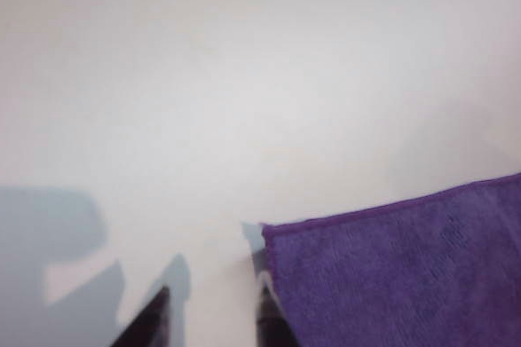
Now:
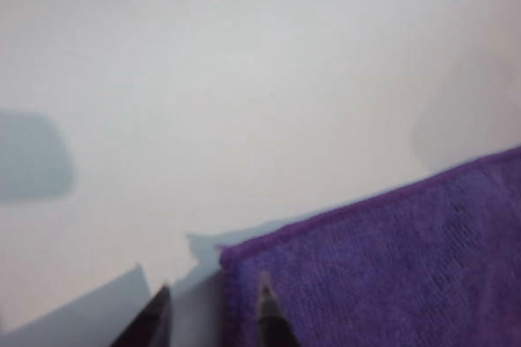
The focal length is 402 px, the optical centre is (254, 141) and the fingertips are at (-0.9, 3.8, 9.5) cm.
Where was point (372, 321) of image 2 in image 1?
[378, 297]
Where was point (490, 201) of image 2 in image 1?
[481, 214]
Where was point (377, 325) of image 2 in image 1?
[383, 301]
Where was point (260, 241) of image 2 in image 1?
[291, 227]
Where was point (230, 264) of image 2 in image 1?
[269, 237]
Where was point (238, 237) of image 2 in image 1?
[276, 220]
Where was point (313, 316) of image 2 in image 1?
[331, 287]
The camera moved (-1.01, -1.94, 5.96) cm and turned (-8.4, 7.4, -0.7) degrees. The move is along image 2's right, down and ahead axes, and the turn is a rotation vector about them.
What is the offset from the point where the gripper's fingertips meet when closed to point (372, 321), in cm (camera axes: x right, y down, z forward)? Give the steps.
Match in image 1: (378, 297)
Lens distortion: small
Corrected for the turn = (378, 297) rotated by (8.4, -7.4, 0.7) degrees = (317, 230)
Disparity in y = 230 - 321 = -91 px
Pixels from centre = 230 - 141 = 89 px
Depth = (focal length * move down - pixels from centre * move ahead) / disparity = (402 * (-1.94) - 89 * 5.96) / (-91) = (-779.88 - 530.44) / (-91) = -1310.32 / (-91) = 14.4 cm
Right of the camera = (x - centre x) * depth / focal length = (372 - 254) * 14.4 / 402 = 4.2 cm
Down from the camera = (y - centre y) * depth / focal length = (321 - 141) * 14.4 / 402 = 6.4 cm
Offset = (right, down, depth) - fingertips = (4.2, 6.4, 14.4) - (-0.9, 3.8, 9.5) = (5.1, 2.6, 4.9) cm
Between the fingers? no
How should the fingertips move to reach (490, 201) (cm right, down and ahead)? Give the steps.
Match in image 1: (481, 214)
Lens distortion: small
Corrected for the turn = (481, 214) rotated by (8.4, -7.4, 0.7) degrees = (413, 154)
Disparity in x = 413 - 490 = -77 px
Pixels from centre = 413 - 254 = 159 px
Depth = (focal length * move right - pixels from centre * move ahead) / disparity = (402 * (-1.01) - 159 * 5.96) / (-77) = (-406.02 - 947.64) / (-77) = -1353.66 / (-77) = 17.6 cm
Right of the camera = (x - centre x) * depth / focal length = (490 - 254) * 17.6 / 402 = 10.3 cm
Down from the camera = (y - centre y) * depth / focal length = (201 - 141) * 17.6 / 402 = 2.6 cm
Offset = (right, down, depth) - fingertips = (10.3, 2.6, 17.6) - (-0.9, 3.8, 9.5) = (11.2, -1.2, 8.1) cm
Between the fingers? no
